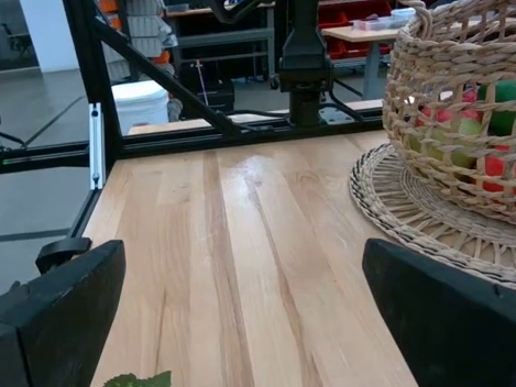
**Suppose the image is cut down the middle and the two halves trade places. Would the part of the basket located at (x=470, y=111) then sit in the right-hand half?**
No

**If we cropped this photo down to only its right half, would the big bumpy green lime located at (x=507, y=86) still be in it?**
Yes

